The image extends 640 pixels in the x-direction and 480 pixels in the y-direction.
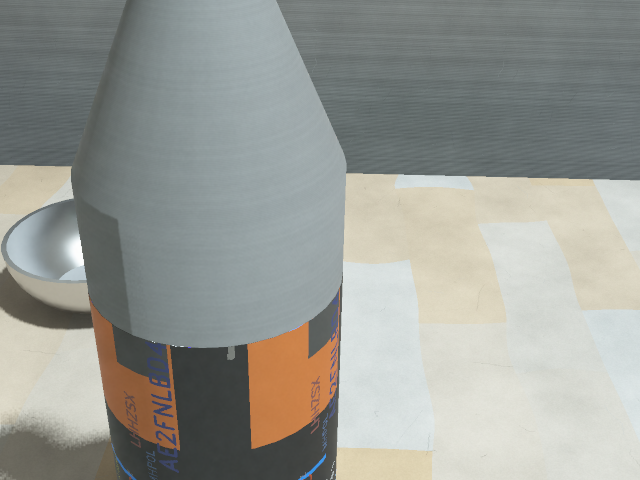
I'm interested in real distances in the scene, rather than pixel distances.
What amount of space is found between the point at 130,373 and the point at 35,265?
11.60 inches

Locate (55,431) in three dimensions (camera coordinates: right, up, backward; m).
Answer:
(-0.128, -0.093, -0.399)

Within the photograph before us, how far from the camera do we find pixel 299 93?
209mm

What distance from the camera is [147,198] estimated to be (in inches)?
7.84

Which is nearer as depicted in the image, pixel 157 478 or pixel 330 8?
pixel 157 478

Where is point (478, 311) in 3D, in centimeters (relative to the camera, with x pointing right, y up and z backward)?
(9.4, -4.2, -49.0)

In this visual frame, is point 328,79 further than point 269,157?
Yes

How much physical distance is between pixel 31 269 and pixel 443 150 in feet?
1.477

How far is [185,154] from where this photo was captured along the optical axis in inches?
7.72

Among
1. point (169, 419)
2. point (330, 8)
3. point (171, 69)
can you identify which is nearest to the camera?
point (171, 69)

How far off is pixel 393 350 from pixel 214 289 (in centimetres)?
26.3

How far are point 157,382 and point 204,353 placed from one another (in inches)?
0.73

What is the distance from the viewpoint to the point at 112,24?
0.761 meters

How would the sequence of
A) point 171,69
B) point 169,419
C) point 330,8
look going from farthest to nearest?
1. point 330,8
2. point 169,419
3. point 171,69

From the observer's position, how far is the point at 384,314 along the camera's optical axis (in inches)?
19.14

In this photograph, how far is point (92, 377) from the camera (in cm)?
43.4

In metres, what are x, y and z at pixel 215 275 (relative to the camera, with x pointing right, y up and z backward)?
(-0.026, -0.009, -0.206)

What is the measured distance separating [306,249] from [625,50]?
0.641 metres

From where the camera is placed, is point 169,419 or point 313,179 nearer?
point 313,179

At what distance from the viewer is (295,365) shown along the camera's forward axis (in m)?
0.231

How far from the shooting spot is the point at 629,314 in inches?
19.28

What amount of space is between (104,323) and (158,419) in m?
0.031

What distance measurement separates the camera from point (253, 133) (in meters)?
0.199
